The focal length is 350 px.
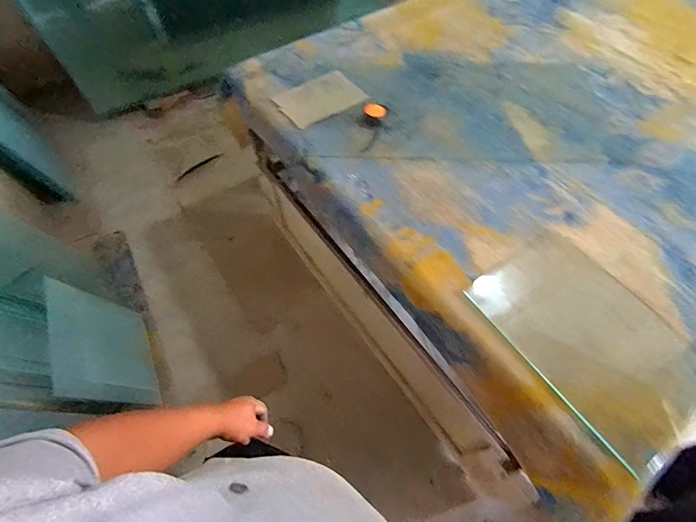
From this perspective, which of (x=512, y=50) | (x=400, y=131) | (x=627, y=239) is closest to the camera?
(x=627, y=239)

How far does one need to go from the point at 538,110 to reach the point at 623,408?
34.77 inches

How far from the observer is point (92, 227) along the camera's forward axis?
210.9cm

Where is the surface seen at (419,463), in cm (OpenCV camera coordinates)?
(29.4, 83.1, 144.6)

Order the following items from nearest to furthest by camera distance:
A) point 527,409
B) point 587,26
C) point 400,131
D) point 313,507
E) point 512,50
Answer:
point 313,507, point 527,409, point 400,131, point 512,50, point 587,26

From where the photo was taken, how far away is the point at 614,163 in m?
1.009

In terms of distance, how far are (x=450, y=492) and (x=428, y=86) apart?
1.502 metres

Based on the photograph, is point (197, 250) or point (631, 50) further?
point (197, 250)

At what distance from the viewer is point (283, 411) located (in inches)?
62.87

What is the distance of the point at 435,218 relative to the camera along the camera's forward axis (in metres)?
0.910

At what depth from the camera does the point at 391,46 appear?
1343 millimetres

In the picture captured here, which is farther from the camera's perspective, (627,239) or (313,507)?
(627,239)

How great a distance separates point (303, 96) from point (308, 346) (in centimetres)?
108.1

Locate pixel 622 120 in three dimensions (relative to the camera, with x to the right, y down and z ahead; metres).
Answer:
(0.836, -0.428, 1.078)

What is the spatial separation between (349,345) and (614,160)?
120.2cm

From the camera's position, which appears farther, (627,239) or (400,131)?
(400,131)

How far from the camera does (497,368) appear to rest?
71.0cm

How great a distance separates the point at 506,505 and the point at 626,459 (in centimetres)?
85.5

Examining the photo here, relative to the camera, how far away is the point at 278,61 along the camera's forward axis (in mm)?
1268

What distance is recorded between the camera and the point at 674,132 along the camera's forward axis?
1.128 m

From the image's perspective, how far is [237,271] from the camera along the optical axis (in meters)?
1.987

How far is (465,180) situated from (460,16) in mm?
962

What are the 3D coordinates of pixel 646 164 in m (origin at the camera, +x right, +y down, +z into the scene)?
(0.851, -0.275, 1.007)
